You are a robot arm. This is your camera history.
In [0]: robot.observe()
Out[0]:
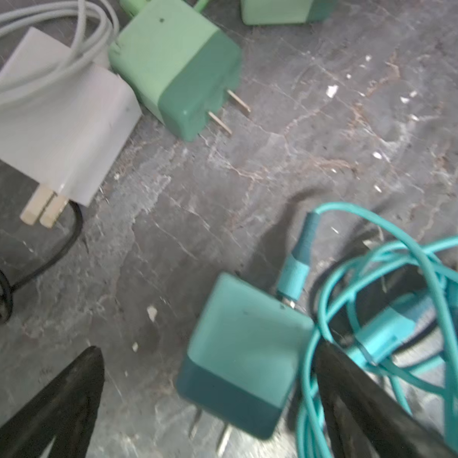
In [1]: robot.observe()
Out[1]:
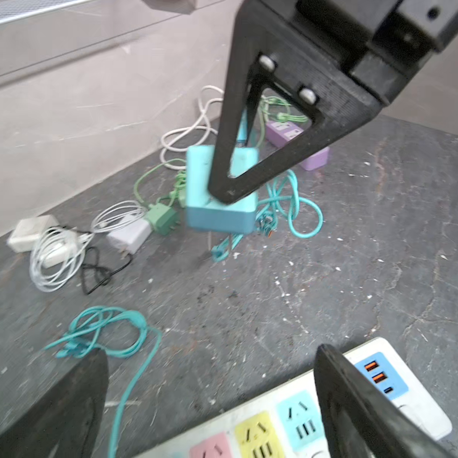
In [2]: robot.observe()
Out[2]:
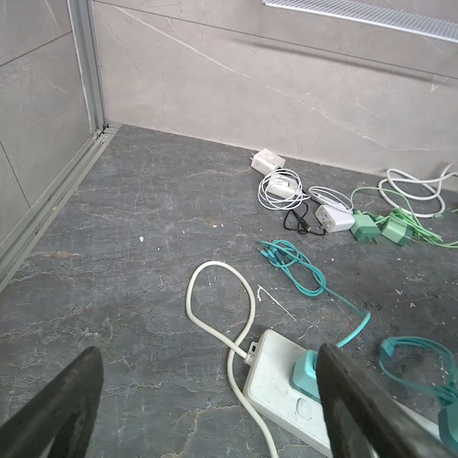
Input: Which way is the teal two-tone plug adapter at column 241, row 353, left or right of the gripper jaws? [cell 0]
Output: right
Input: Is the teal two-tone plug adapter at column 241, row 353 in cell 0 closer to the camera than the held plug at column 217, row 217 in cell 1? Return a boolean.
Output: true
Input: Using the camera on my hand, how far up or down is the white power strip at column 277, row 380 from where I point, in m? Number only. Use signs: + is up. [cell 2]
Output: -0.19
